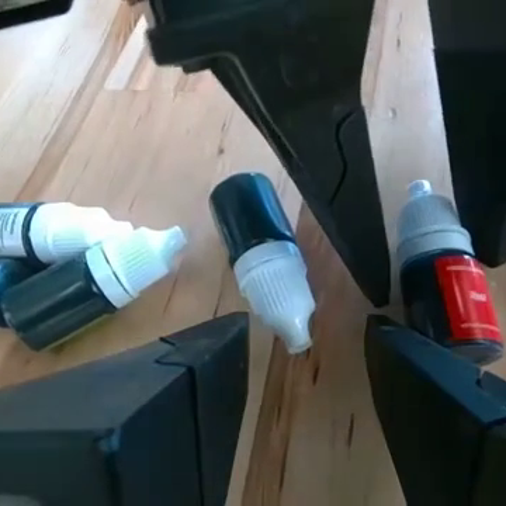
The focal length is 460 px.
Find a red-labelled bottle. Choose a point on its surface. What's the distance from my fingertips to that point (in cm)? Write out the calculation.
Where the fingertips would meet: pixel (314, 333), depth ≈ 10.9 cm
Red-labelled bottle: pixel (447, 300), depth ≈ 10.7 cm
Forward = object depth - fingertip depth = 10.7 - 10.9 = -0.2 cm
Right of the fingertips ≈ 3.1 cm
Down from the fingertips ≈ -0.8 cm
Total distance = sqrt(forward^2 + right^2 + down^2) = sqrt((-0.2)^2 + 3.1^2 + (-0.8)^2) = 3.2 cm
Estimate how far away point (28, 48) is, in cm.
20.6
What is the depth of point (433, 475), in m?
0.072
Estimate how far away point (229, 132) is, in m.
0.159
